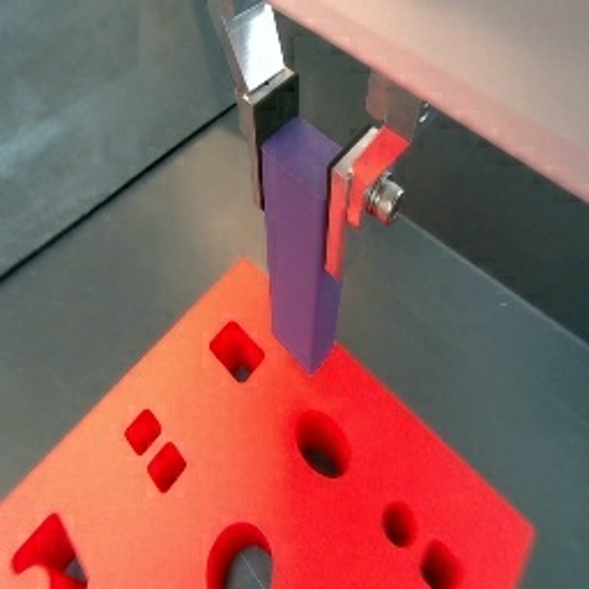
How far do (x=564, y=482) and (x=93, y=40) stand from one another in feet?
1.746

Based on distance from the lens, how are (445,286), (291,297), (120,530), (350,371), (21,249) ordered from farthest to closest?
(21,249), (445,286), (350,371), (120,530), (291,297)

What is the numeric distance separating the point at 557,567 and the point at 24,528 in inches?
12.57

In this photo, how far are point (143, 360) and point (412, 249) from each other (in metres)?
0.254

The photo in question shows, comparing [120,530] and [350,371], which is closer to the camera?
[120,530]

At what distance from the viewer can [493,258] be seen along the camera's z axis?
32.4cm

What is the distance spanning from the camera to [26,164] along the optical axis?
0.360 metres

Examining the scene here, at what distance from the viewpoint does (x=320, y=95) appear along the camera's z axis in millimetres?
400

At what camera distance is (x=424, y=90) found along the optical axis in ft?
0.237

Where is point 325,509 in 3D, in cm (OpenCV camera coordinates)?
(2.1, 8.9, 19.8)

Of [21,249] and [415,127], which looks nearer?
[415,127]

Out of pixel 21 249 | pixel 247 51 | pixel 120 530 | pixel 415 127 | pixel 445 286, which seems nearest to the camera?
pixel 415 127

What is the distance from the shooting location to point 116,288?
1.113ft

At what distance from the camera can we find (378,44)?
0.247 feet

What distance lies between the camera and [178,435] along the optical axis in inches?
8.69

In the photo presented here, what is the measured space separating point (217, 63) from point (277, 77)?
39.1cm

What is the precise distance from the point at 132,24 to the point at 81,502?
0.393 meters

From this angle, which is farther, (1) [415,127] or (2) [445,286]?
(2) [445,286]

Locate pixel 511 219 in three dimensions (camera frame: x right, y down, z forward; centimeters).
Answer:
(18.8, -4.7, 29.9)

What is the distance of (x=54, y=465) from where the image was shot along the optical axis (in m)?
0.215

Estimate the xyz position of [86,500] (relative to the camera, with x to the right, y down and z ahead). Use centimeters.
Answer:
(-11.6, 8.9, 20.5)

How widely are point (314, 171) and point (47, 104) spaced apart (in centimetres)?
37.9

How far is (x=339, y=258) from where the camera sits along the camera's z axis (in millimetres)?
131
